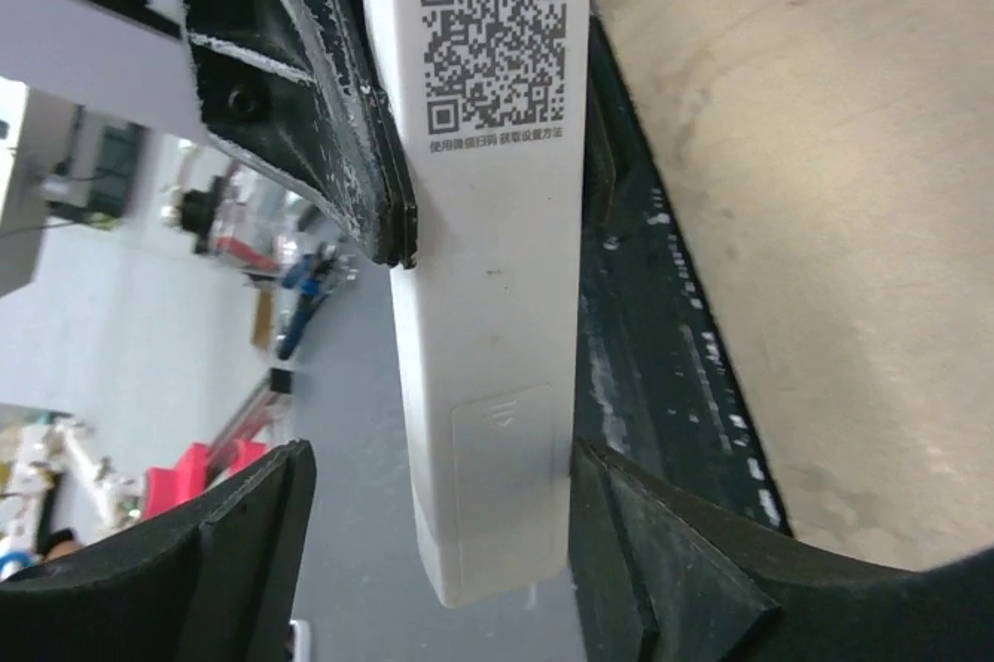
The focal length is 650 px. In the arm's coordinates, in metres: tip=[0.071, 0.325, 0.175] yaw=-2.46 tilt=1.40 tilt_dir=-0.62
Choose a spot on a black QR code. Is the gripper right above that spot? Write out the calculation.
Black QR code: at (493, 6)
Spot straight below the gripper: (442, 428)
Gap right in the image ≈ 0.067 m
Gap up in the image ≈ 0.047 m
Image right, in the arm's axes = (cos(yaw), sin(yaw)) = (cos(-2.46), sin(-2.46)) = (-0.777, -0.630)
Image up, in the arm's axes = (-sin(yaw), cos(yaw)) = (0.630, -0.777)
Move = gap right × image right + gap up × image up = 0.067 × (-0.777, -0.630) + 0.047 × (0.630, -0.777) = (-0.022, -0.079) m
Target = tip + move = (0.071, 0.325) + (-0.022, -0.079) = (0.049, 0.246) m
Length of the move = √((-0.022)² + (-0.079)²) = 0.082 m
Lined up (within 0.02 m)? 0.082 ≥ 0.02, so no
